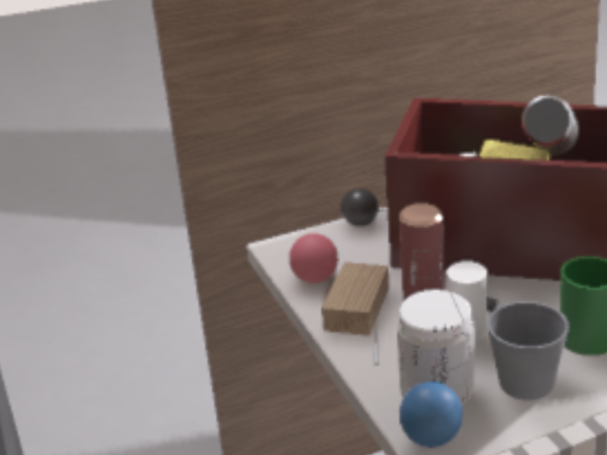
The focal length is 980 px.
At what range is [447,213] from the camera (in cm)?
127.5

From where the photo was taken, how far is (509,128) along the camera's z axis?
54.72 inches

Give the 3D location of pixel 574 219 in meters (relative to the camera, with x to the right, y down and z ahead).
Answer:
(0.345, -0.009, 1.226)

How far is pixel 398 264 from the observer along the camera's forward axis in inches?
52.61

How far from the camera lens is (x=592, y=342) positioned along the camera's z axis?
1125mm

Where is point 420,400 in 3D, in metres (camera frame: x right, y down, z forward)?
(0.120, 0.176, 1.001)

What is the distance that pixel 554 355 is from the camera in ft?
3.430

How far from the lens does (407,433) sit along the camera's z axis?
3.325ft

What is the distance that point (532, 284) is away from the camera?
1.276 meters

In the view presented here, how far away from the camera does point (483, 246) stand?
1.284 meters

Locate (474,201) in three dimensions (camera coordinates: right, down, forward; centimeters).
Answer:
(22.1, -3.3, 125.5)

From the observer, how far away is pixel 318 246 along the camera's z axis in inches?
50.81
